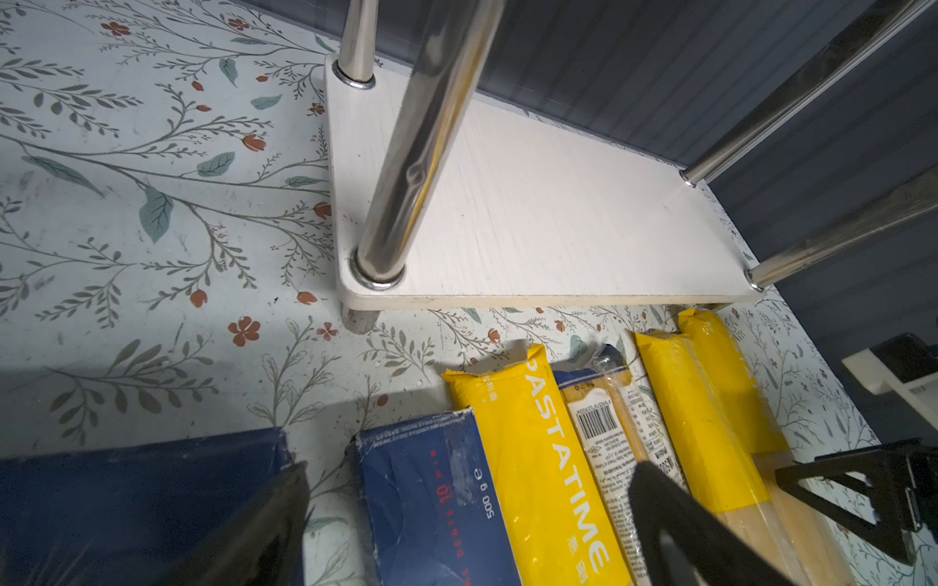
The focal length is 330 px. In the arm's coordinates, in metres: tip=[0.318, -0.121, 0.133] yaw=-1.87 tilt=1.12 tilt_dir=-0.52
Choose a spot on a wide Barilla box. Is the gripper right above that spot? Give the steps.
Wide Barilla box: at (431, 501)
Where the gripper would land: (393, 505)
Error right in the image ≈ 0.019 m
Error up in the image ≈ 0.002 m
Image right, in the arm's axes = (cos(yaw), sin(yaw)) = (cos(-1.87), sin(-1.87)) = (-0.295, -0.956)
Image up, in the arm's axes = (-sin(yaw), cos(yaw)) = (0.956, -0.295)
Move = error right * image right + error up * image up = 0.019 * (-0.295, -0.956) + 0.002 * (0.956, -0.295) = (-0.004, -0.019) m
Goal = tip + move = (0.318, -0.121) + (-0.004, -0.019) = (0.314, -0.140) m
Length of the move = sqrt((-0.004)^2 + (-0.019)^2) = 0.019 m
Lined up (within 0.02 m)? 0.019 < 0.02, so yes
